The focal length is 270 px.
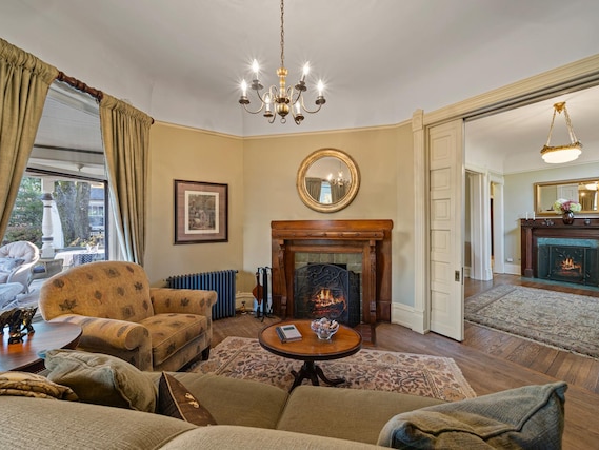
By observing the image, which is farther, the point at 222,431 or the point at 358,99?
the point at 358,99

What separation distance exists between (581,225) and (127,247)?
315 inches

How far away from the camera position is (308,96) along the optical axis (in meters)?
3.80

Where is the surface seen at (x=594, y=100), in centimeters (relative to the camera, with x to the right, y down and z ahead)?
(399, -168, 349)

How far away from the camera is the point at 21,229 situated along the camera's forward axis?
2.22 meters

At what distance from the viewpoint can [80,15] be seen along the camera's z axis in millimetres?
2386

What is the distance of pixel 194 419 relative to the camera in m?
0.88

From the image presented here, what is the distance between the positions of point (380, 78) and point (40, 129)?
133 inches

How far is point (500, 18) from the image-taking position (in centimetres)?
226

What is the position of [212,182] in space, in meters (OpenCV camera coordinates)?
(-1.23, -0.60, 3.93)

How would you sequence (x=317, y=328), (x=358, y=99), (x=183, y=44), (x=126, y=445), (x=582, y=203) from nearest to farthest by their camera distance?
1. (x=126, y=445)
2. (x=317, y=328)
3. (x=183, y=44)
4. (x=358, y=99)
5. (x=582, y=203)

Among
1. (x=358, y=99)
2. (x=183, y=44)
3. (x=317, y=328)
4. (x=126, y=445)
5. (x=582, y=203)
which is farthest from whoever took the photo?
(x=582, y=203)

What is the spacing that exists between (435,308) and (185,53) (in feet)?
13.0

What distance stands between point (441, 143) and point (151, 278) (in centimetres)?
387

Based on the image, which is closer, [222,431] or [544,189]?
[222,431]

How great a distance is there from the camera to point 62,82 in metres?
2.39

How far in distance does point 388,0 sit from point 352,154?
179cm

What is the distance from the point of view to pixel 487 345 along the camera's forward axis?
2.86m

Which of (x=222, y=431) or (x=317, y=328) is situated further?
(x=317, y=328)

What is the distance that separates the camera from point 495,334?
312cm

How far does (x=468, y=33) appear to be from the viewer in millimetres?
2441

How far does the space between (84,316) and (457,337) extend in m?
3.51

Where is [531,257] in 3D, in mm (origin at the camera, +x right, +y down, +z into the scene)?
(5350, 755, 6007)
